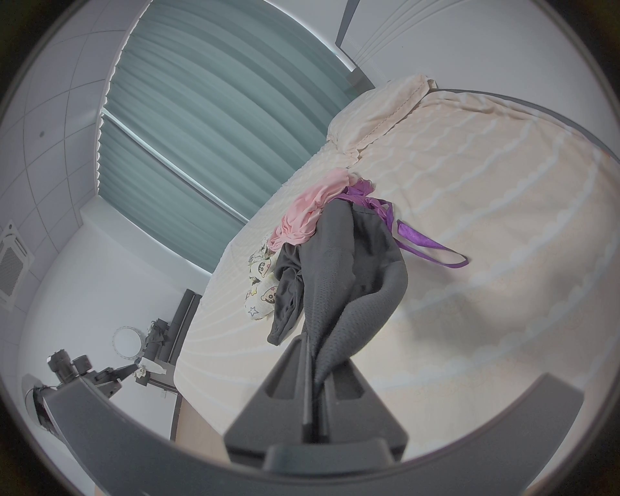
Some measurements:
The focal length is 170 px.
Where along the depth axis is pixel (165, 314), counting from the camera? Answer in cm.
Roughly 209.3 cm.
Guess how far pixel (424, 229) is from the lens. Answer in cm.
Roughly 21.8 cm.
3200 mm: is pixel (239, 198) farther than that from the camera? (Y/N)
N.
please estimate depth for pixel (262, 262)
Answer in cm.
Roughly 43.8 cm.
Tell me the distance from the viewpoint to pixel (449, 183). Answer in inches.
Roughly 8.5 in.
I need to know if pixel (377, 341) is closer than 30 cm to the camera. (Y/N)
Y.
